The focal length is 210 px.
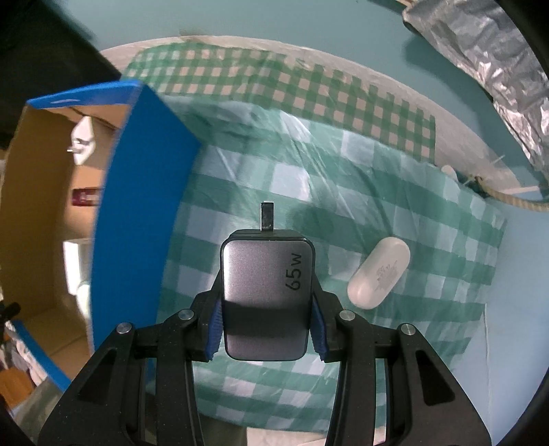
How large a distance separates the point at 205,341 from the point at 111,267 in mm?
86

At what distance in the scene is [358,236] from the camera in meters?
0.190

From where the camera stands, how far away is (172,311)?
0.642ft

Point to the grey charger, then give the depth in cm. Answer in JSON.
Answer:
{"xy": [266, 292], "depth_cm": 9.0}

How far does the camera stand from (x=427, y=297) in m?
0.185

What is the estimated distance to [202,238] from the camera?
195 mm

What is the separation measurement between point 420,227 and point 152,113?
261 mm

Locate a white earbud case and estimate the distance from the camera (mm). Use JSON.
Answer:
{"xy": [379, 273], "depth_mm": 163}

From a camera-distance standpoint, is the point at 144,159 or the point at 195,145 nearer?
the point at 144,159

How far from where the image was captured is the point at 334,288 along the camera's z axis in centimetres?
19.1

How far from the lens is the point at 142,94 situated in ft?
0.280

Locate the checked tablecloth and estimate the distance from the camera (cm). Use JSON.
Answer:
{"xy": [395, 192], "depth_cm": 18.7}

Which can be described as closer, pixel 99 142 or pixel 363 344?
pixel 363 344

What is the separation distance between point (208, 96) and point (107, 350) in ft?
2.188

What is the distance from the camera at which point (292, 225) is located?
0.631 ft

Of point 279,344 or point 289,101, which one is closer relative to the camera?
point 279,344

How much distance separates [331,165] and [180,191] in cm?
14.4

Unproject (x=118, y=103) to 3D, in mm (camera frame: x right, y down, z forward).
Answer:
(-103, -83, 104)

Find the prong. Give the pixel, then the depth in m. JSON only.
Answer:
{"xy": [267, 216], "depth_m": 0.122}

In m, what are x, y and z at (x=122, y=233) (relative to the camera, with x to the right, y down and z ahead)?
(-0.090, 0.007, 0.111)

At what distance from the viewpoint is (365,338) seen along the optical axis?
2.38 inches
